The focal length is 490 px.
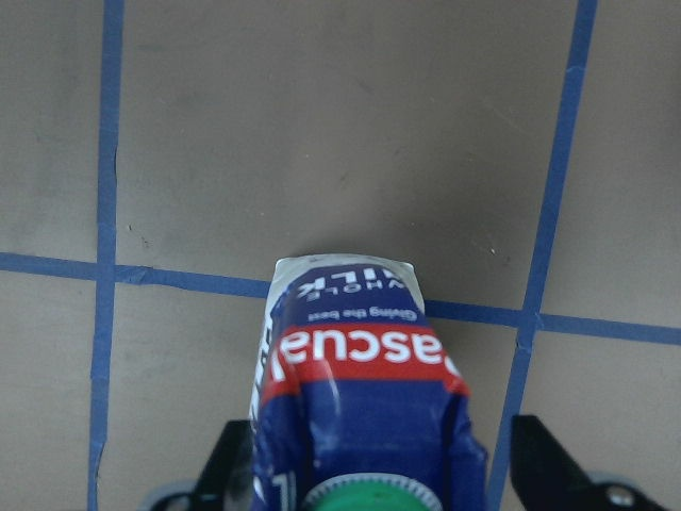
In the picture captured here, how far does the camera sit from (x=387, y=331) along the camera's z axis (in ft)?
0.376

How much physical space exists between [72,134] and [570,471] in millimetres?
267

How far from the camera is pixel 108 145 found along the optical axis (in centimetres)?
25.9

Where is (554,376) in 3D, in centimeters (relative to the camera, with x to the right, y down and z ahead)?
(12.2, 6.9, 28.5)

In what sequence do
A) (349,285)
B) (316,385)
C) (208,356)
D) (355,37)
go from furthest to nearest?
(208,356)
(355,37)
(349,285)
(316,385)

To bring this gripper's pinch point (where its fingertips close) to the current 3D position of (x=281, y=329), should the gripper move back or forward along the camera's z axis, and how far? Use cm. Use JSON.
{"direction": "back", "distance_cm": 3.8}

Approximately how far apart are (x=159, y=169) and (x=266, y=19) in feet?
0.311

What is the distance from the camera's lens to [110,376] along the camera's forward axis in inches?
11.09

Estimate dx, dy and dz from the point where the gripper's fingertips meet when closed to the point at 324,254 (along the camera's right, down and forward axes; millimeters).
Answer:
(-22, -58, 108)

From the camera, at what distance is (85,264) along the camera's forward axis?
270 millimetres

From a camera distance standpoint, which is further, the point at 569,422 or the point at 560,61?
the point at 569,422

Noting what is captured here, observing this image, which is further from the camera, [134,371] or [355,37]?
[134,371]

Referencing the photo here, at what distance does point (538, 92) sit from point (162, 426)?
10.97 inches

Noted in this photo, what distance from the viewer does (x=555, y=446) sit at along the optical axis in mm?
127

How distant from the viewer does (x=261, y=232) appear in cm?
26.8

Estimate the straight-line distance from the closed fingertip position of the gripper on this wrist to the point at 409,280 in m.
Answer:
0.113

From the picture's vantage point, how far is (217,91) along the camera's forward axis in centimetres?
25.5

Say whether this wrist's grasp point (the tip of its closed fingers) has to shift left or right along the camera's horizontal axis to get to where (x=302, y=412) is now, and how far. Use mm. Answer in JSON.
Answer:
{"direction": "left", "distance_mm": 20}

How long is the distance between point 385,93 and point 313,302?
6.41 inches

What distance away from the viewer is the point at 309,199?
0.871 feet

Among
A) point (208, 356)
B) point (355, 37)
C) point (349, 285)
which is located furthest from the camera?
point (208, 356)

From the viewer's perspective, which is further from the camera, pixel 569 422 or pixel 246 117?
pixel 569 422

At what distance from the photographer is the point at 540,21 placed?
0.251 m

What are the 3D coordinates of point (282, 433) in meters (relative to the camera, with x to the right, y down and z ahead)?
(-0.012, 0.035, 0.098)

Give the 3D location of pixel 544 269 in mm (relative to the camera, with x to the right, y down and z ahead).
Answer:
(111, 8, 274)

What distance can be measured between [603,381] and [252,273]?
0.211 meters

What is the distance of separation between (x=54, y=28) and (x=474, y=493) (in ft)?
0.919
